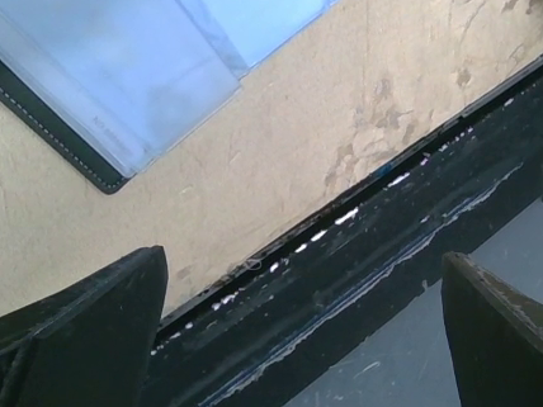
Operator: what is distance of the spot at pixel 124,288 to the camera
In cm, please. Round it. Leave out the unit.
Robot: 12
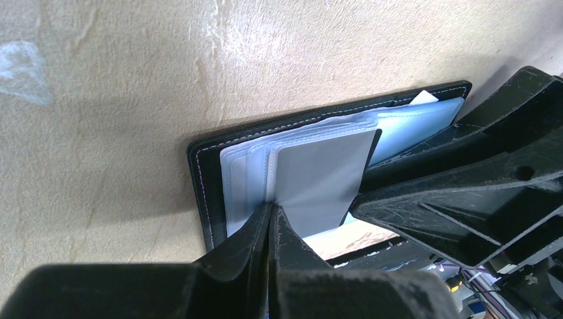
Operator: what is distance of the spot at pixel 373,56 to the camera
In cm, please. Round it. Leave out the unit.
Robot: 12
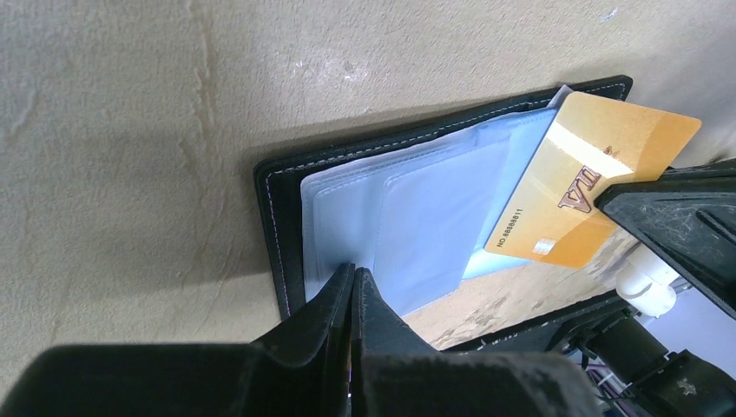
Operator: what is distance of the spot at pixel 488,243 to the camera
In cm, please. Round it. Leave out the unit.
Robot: 18
